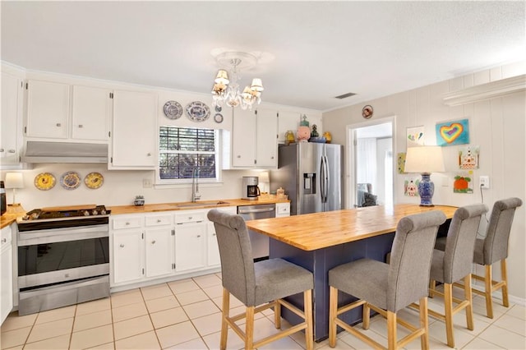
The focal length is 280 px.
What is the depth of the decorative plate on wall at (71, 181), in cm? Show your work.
Edge pixels: (60, 180), (81, 180)
Actual size ≈ 24.4 cm
Size in the image = 81 - 60 = 21 px
Depth = focal length × actual size / size in the image = 280 × 24.4 / 21 = 325.3 cm
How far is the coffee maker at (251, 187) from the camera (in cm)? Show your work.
Edge pixels: (251, 176), (251, 199)
Actual size ≈ 36.0 cm
Size in the image = 199 - 176 = 23 px
Depth = focal length × actual size / size in the image = 280 × 36.0 / 23 = 438.3 cm
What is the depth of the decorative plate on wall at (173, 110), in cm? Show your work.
Edge pixels: (162, 110), (183, 110)
Actual size ≈ 27.2 cm
Size in the image = 183 - 162 = 21 px
Depth = focal length × actual size / size in the image = 280 × 27.2 / 21 = 362.7 cm
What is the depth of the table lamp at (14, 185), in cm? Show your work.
Edge pixels: (14, 172), (14, 204)
Actual size ≈ 33.7 cm
Size in the image = 204 - 172 = 32 px
Depth = focal length × actual size / size in the image = 280 × 33.7 / 32 = 294.9 cm
